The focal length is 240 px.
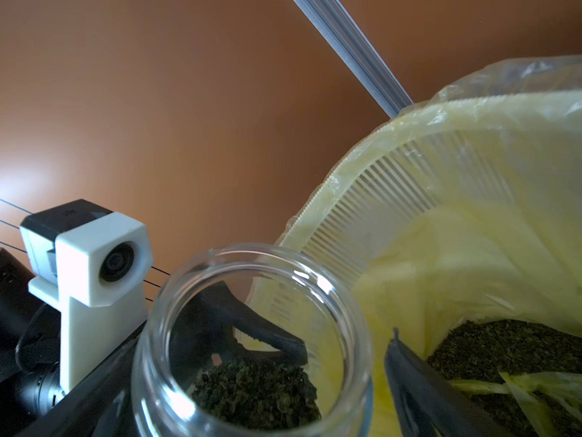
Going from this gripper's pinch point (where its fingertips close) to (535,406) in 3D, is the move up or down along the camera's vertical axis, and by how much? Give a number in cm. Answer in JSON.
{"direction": "down", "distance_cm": 12.6}

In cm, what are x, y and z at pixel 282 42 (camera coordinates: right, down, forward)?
(-2.1, -34.8, 51.1)

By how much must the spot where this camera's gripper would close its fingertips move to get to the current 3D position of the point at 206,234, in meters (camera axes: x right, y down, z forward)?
(-0.193, -0.014, 0.468)

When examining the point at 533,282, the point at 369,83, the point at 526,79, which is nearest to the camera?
the point at 526,79

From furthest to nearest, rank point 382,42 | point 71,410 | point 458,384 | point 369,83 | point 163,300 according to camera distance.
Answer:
point 369,83, point 382,42, point 458,384, point 163,300, point 71,410

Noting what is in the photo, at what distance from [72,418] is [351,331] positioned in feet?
0.276

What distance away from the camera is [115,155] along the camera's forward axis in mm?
441

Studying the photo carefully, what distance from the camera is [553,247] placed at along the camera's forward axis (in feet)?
0.589

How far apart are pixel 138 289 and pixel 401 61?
2.076ft

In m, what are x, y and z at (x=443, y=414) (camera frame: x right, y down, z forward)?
(0.041, 0.050, 0.073)

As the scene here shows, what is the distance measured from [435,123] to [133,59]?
19.58 inches

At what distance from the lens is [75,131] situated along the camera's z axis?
40.4 cm

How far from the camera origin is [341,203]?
0.237m

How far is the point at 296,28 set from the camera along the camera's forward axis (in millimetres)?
516

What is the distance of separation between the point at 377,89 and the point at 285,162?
28.2 centimetres

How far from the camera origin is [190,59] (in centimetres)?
45.0

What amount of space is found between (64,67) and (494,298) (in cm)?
69.8

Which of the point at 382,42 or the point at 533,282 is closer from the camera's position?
the point at 533,282

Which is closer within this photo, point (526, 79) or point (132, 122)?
point (526, 79)

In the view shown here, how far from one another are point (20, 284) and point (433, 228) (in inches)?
13.53

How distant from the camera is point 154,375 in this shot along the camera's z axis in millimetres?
68

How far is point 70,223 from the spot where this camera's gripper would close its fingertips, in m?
0.098

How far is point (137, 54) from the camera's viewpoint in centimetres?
41.2

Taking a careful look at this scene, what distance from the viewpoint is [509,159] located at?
0.156 m

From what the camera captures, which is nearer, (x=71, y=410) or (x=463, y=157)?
(x=71, y=410)

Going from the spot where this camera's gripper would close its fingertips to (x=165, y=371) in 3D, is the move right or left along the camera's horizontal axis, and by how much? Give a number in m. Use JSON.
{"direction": "left", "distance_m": 0.026}

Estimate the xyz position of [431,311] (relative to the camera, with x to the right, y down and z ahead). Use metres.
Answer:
(0.171, 0.107, 0.326)
